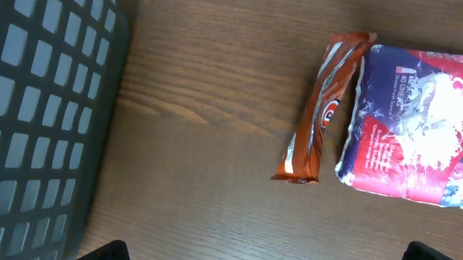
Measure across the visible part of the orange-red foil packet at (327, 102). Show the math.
Actual size ≈ 17.1 cm
Opposite edges: (293, 183), (357, 32)
Apparent size = √((357 - 293)² + (183 - 32)²) = 164 px
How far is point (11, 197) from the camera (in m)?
0.218
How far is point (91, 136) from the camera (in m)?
0.305
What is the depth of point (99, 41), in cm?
28.7
